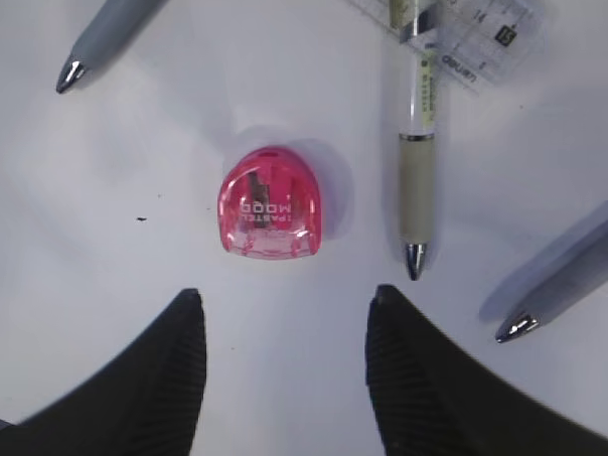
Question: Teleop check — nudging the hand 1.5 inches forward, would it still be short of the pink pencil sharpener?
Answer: Yes.

